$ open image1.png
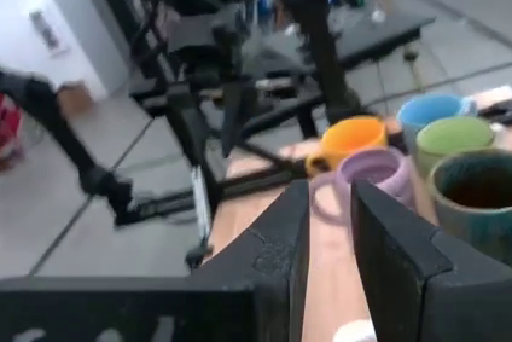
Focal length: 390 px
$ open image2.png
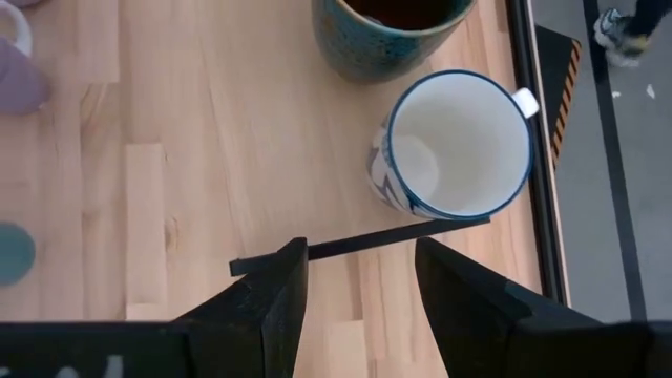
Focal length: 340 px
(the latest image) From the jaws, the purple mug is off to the left as seen in the photo.
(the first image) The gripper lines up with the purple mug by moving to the right.
